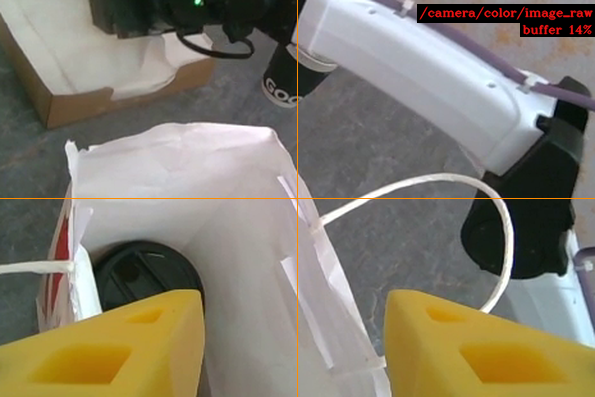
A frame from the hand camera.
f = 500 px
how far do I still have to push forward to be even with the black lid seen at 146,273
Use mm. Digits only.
203

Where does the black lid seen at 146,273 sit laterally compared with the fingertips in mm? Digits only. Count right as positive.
-103

